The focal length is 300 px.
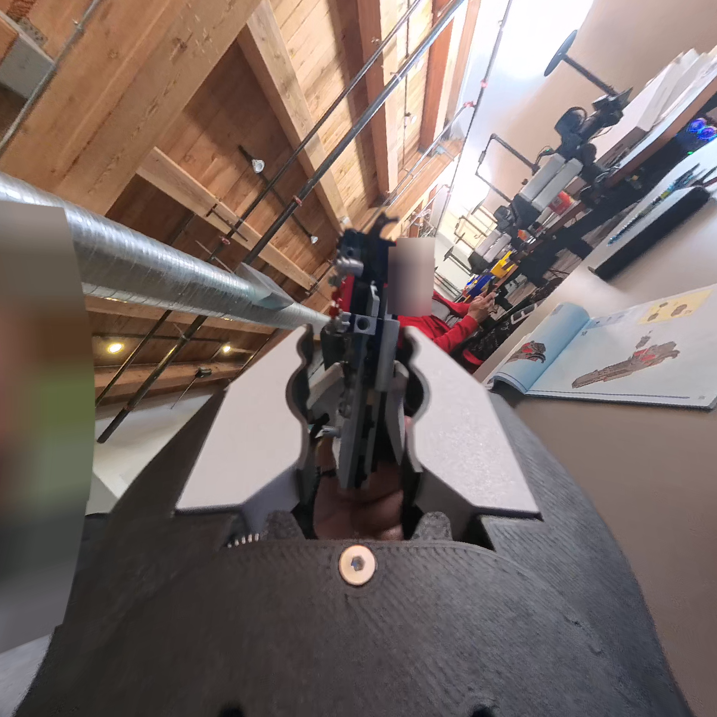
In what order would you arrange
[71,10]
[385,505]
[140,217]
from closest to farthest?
[385,505] < [71,10] < [140,217]

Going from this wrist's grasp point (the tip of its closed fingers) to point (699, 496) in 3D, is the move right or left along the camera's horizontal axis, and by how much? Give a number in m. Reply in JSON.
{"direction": "right", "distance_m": 0.164}

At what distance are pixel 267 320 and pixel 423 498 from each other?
13.528 ft

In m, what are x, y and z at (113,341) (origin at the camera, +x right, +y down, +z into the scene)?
(-2.864, -0.203, 3.514)

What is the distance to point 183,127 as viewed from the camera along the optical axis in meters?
2.44

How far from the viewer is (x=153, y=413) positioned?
4715 mm

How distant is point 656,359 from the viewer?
230 millimetres

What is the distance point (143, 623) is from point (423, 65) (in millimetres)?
5915

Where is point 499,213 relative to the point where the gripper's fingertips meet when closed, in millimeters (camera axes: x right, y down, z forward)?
(818, -826, 1595)

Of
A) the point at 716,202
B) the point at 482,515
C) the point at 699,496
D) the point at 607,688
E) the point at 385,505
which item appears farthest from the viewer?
the point at 716,202

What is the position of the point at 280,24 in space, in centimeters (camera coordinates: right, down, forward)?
(-63.4, -270.8, 243.9)

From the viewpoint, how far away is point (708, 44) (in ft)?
8.71

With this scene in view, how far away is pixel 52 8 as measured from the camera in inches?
58.78

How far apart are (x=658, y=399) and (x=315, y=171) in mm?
3796

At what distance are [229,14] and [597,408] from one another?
240.2 cm

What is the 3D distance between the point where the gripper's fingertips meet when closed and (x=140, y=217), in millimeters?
3461

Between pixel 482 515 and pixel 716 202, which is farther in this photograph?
pixel 716 202

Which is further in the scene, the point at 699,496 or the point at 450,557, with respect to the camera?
the point at 699,496

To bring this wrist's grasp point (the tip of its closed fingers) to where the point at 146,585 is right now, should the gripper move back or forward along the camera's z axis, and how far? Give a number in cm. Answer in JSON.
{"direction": "back", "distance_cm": 10.2}

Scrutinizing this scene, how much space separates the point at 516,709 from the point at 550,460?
0.163ft

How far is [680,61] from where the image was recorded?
3.580 feet

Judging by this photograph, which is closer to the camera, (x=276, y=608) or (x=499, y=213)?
(x=276, y=608)

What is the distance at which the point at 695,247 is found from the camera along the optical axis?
1.000ft

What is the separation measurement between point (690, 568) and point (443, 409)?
0.14 meters

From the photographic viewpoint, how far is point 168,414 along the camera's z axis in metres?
4.91

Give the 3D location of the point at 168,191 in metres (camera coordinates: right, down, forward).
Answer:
(-1.508, -1.330, 2.394)

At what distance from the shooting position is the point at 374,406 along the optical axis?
0.474ft
